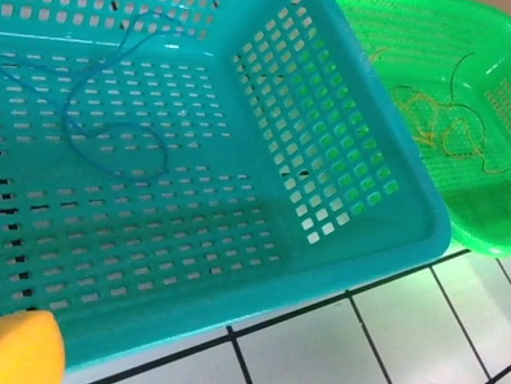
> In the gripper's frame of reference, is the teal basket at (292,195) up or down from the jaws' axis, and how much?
down by 11.7 cm
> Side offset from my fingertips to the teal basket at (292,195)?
left by 1.3 cm
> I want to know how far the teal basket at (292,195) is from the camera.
36.5 cm
